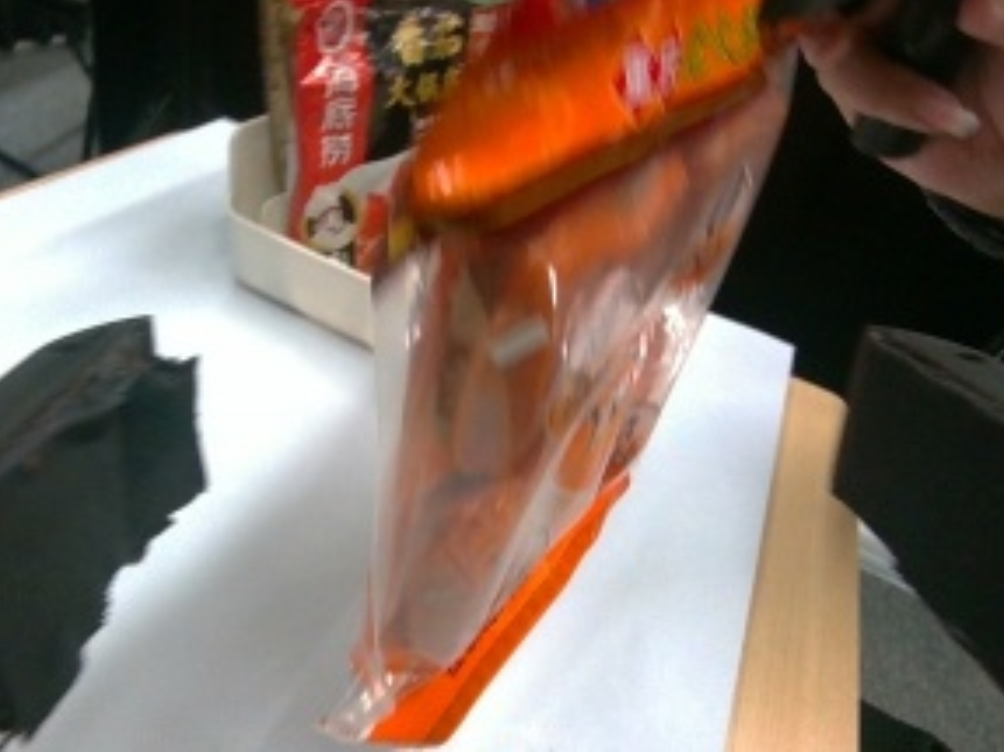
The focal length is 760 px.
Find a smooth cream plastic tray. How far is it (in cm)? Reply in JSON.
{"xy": [285, 271], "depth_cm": 43.4}
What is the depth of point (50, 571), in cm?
7.0
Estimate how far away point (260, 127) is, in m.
0.45
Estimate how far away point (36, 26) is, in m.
2.36
